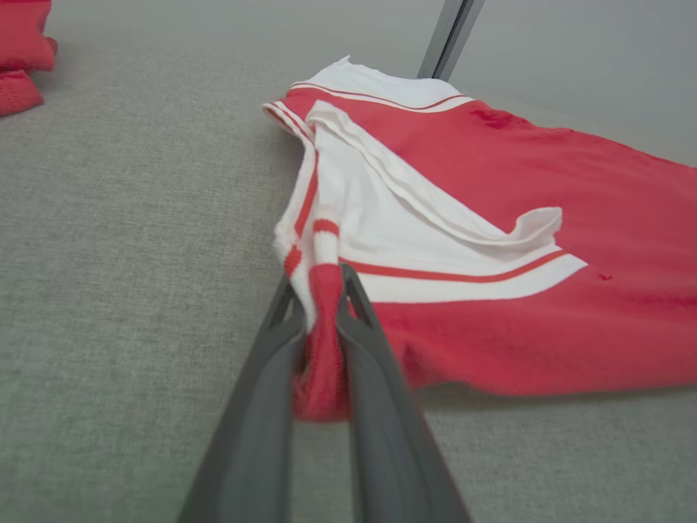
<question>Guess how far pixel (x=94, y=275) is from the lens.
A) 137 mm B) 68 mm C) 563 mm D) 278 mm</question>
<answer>A</answer>
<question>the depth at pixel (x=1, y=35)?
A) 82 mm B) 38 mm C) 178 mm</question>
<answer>C</answer>
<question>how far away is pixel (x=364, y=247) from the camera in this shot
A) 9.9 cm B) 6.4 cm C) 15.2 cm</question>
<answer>C</answer>
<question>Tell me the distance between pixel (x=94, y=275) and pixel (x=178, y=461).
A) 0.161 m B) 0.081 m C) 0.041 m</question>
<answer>B</answer>
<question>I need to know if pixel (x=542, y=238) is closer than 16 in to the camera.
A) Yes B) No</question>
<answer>A</answer>
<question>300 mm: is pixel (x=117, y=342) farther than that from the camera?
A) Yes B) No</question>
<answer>B</answer>
